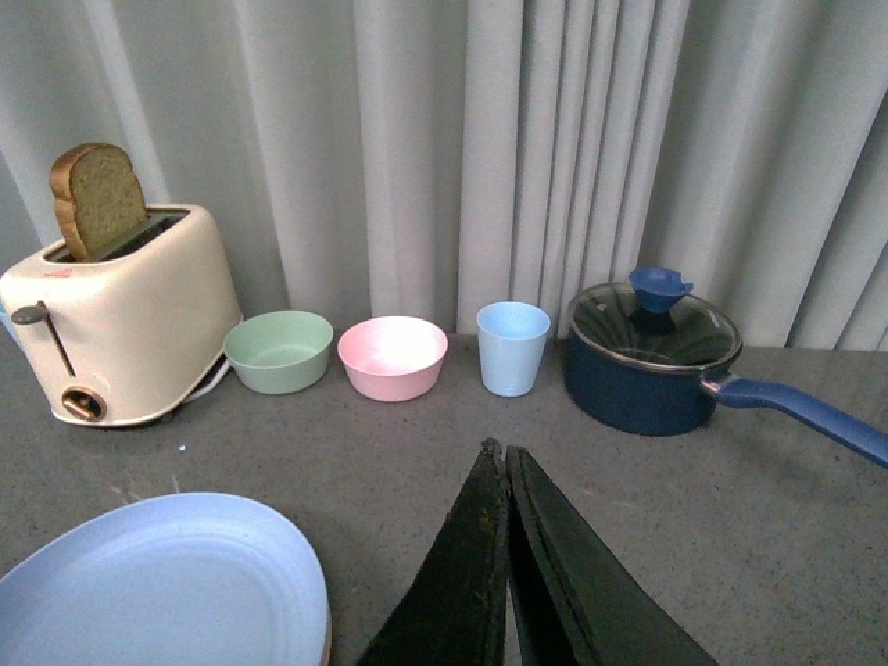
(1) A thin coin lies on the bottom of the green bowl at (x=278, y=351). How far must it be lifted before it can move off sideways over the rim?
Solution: approximately 3.6 cm
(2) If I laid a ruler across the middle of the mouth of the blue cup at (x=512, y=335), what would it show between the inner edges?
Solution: approximately 7.2 cm
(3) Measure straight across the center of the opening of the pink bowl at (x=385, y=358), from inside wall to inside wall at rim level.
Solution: approximately 11.0 cm
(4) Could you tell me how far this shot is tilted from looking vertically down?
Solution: approximately 59°
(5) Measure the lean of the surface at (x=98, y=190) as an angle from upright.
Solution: approximately 0°
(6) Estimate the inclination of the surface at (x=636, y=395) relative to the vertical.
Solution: approximately 4°
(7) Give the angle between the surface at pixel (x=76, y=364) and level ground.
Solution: approximately 88°
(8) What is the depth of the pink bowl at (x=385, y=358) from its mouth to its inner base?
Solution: approximately 3.7 cm
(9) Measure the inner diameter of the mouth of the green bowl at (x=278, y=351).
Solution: approximately 11.2 cm
